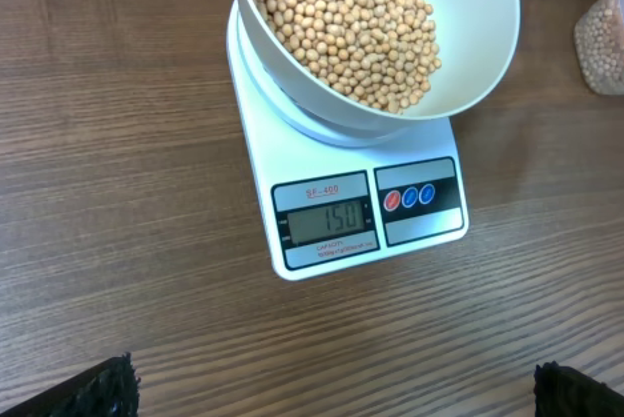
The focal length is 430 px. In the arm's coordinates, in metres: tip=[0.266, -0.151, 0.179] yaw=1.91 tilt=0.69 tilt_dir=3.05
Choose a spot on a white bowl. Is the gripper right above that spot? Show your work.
White bowl: at (486, 51)
Where the gripper would land: (244, 330)
Offset right in the picture ≈ 0.127 m
Offset up in the picture ≈ 0.170 m
Picture right, in the arm's axes = (cos(yaw), sin(yaw)) = (cos(1.91), sin(1.91)) = (-0.333, 0.943)
Picture up, in the arm's axes = (-sin(yaw), cos(yaw)) = (-0.943, -0.333)
Move = offset right × picture right + offset up × picture up = 0.127 × (-0.333, 0.943) + 0.170 × (-0.943, -0.333) = (-0.203, 0.063) m
Target = tip + move = (0.266, -0.151) + (-0.203, 0.063) = (0.063, -0.088) m
Distance to move = √((-0.203)² + 0.063²) = 0.213 m
Lined up (within 0.02 m)? 0.213 ≥ 0.02, so no
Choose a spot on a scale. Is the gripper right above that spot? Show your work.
Scale: at (366, 211)
Where the gripper would land: (244, 330)
Offset right in the picture ≈ 0.076 m
Offset up in the picture ≈ 0.080 m
Picture right, in the arm's axes = (cos(yaw), sin(yaw)) = (cos(1.91), sin(1.91)) = (-0.333, 0.943)
Picture up, in the arm's axes = (-sin(yaw), cos(yaw)) = (-0.943, -0.333)
Move = offset right × picture right + offset up × picture up = 0.076 × (-0.333, 0.943) + 0.080 × (-0.943, -0.333) = (-0.101, 0.045) m
Target = tip + move = (0.266, -0.151) + (-0.101, 0.045) = (0.165, -0.106) m
Distance to move = √((-0.101)² + 0.045²) = 0.111 m
Lined up (within 0.02 m)? 0.111 ≥ 0.02, so no
